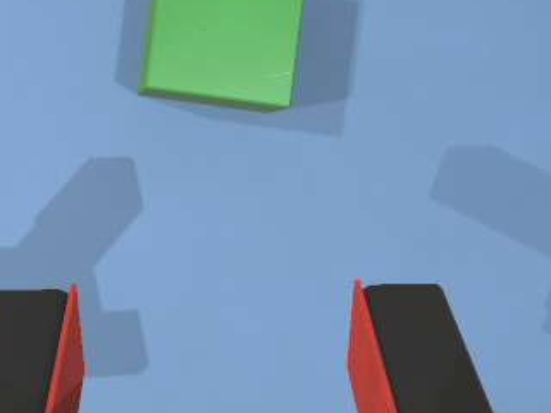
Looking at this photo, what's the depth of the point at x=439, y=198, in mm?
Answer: 214
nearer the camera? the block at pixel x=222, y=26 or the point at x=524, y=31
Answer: block at pixel x=222, y=26
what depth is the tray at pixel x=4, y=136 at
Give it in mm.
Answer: 190
